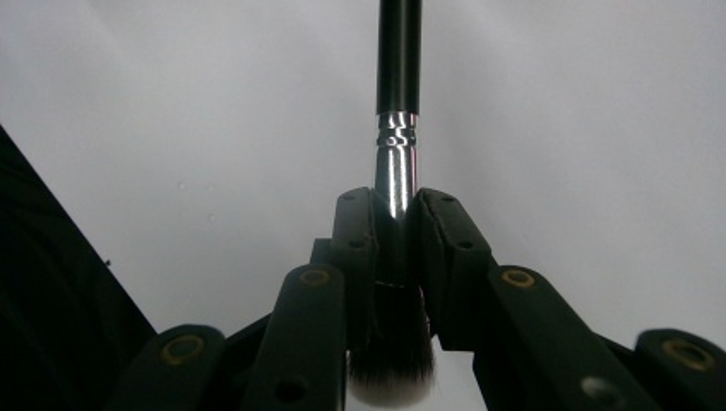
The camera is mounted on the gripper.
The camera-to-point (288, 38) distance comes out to 19 cm.
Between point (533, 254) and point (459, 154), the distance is 6 cm.
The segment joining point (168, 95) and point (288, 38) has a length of 7 cm.
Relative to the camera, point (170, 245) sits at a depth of 19 cm.
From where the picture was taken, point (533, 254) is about 19 cm away.
